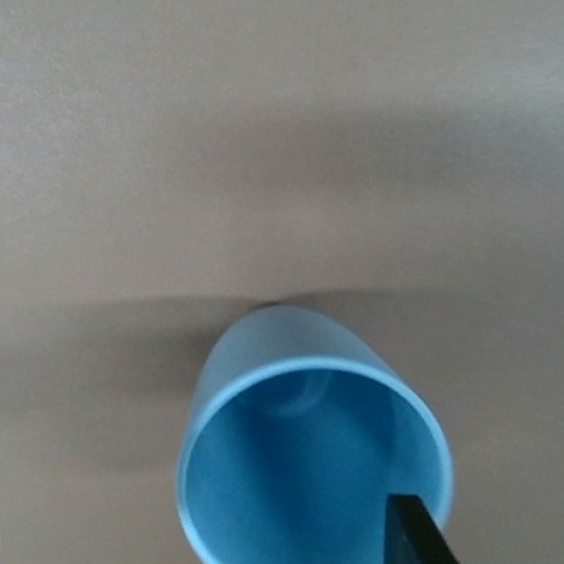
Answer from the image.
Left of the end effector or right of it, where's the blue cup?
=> right
